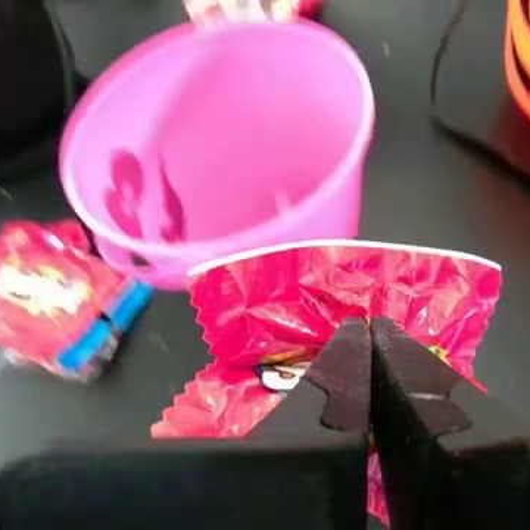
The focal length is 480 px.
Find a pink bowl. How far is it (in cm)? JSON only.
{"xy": [215, 142], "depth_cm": 29.9}
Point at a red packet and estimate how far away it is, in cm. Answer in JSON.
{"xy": [278, 293], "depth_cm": 12.8}
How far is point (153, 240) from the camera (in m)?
0.273
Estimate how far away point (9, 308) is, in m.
0.285
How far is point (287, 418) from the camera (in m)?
0.062
